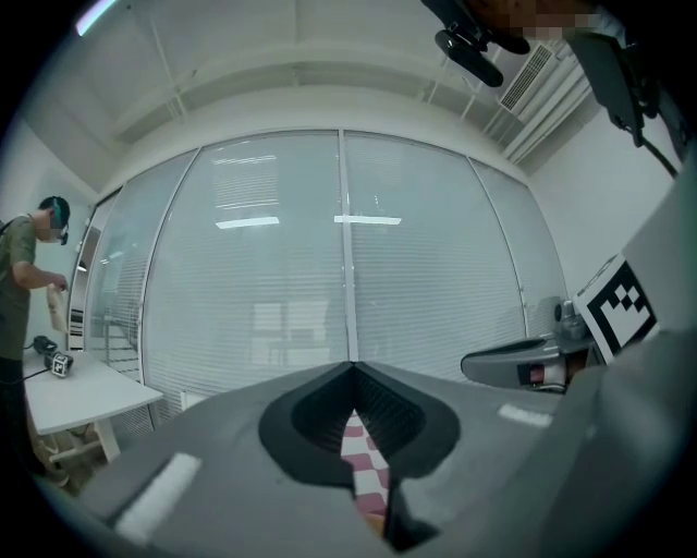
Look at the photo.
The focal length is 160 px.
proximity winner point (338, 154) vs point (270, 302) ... point (270, 302)
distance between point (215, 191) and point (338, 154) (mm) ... 727
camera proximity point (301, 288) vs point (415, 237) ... point (301, 288)
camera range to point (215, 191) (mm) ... 677
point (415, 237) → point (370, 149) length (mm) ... 663
